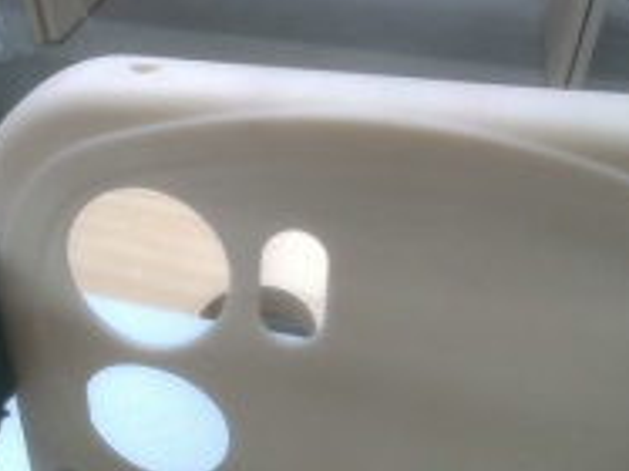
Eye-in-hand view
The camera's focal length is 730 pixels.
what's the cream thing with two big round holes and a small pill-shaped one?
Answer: it looks like a phone case with camera cutouts.
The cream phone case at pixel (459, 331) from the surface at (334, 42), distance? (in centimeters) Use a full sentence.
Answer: The straight-line distance between the cream phone case at pixel (459, 331) and the surface at (334, 42) is 172.7 centimetres.
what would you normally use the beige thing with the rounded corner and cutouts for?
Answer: protecting a phone
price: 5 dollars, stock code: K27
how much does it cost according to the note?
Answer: 5 dollars
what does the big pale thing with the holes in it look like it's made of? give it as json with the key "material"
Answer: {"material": "plastic"}
